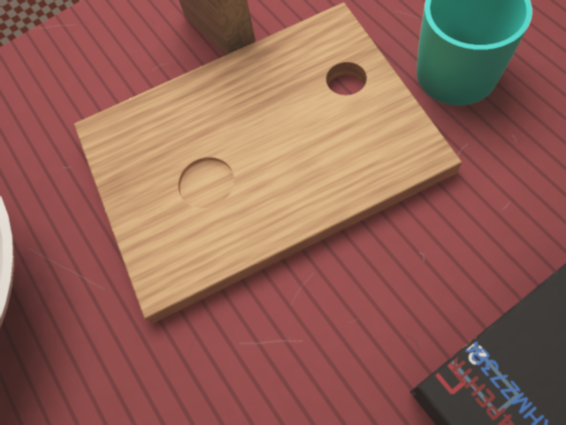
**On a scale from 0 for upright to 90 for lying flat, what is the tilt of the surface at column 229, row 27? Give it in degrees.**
0°

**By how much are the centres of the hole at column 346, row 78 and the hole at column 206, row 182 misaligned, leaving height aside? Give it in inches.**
3.5 inches

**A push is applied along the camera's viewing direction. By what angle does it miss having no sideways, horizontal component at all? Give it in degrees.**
24°

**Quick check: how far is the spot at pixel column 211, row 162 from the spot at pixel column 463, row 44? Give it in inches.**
4.9 inches

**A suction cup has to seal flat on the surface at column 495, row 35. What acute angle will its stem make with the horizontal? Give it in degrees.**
4°

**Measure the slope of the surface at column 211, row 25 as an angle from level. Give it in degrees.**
90°

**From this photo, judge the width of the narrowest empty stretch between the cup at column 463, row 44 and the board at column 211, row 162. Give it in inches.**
0.4 inches

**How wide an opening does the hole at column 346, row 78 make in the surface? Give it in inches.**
0.8 inches

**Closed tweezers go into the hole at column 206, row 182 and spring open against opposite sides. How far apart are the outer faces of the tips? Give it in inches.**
1.1 inches

